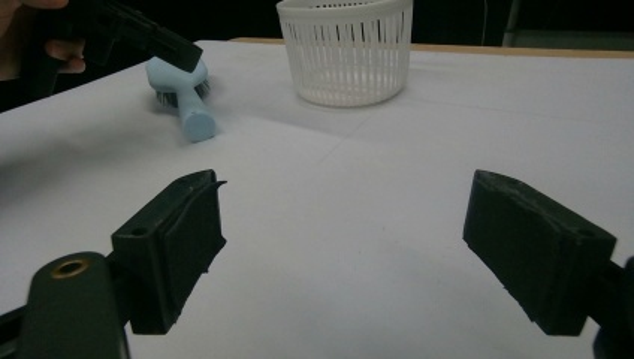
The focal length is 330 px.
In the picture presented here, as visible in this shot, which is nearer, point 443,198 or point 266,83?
point 443,198

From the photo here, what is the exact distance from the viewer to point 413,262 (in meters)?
0.17

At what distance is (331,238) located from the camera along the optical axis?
191mm

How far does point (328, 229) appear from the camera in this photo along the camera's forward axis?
0.20m

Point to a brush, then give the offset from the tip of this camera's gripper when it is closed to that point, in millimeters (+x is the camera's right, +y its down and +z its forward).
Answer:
(198, 120), offset (-119, -61, 190)

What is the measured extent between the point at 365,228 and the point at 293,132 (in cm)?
14.1

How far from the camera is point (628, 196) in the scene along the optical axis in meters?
0.19

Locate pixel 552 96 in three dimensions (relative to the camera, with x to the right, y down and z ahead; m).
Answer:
(0.215, -0.075, 0.294)

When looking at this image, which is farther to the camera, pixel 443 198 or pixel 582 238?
pixel 443 198

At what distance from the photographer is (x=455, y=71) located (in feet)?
1.22

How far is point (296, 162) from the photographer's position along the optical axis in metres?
0.26

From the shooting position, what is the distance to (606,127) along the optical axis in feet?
0.80

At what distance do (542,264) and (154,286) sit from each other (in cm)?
8.4

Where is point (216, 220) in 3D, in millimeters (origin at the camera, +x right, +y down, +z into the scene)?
(-28, 12, 91)

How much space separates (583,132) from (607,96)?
0.247ft

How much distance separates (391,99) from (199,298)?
10.16 inches

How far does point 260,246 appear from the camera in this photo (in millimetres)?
195
